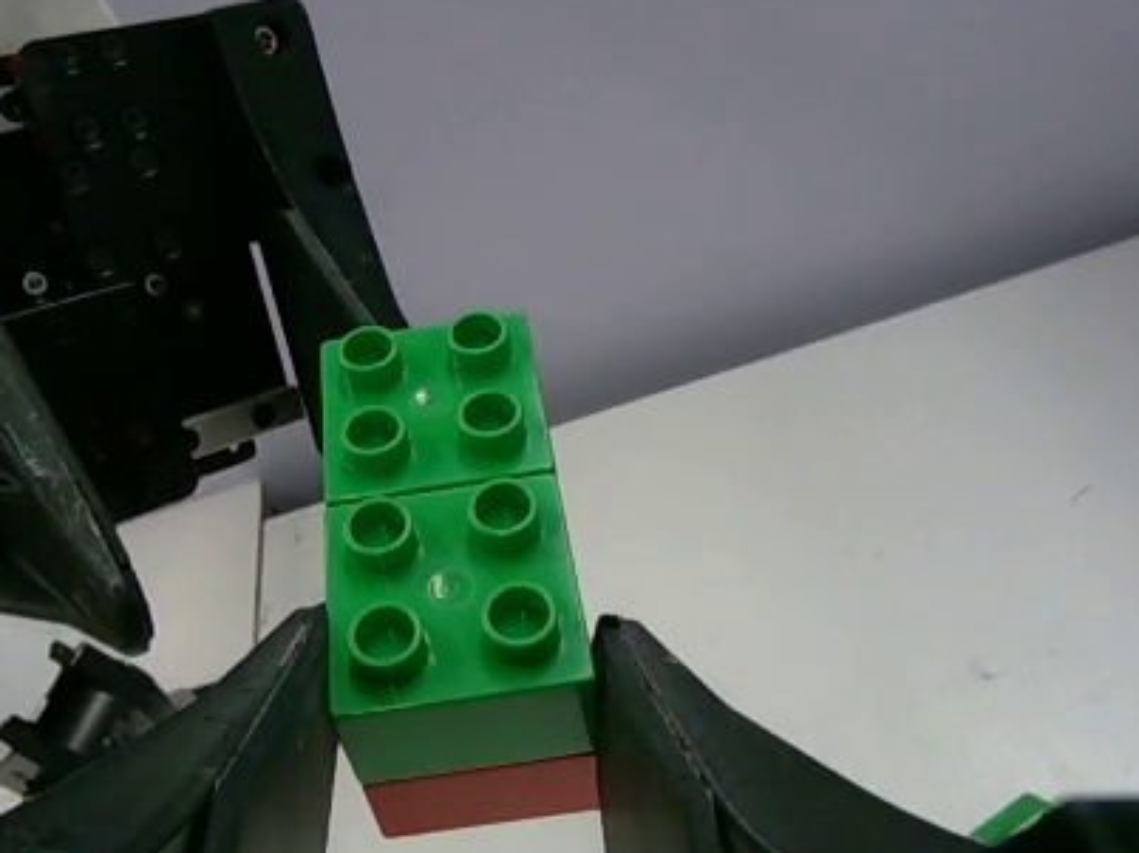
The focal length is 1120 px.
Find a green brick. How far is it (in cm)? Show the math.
Location: (449, 582)
Edges: (434, 490), (473, 768)
Size in the image = √((473 − 434)² + (768 − 490)²) = 281 px
Real size ≈ 3.6 cm
Depth = focal length × real size / size in the image = 1120 × 3.6 / 281 = 14.3 cm
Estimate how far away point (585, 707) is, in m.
0.133
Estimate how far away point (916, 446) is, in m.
0.678
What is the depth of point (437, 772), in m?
0.142
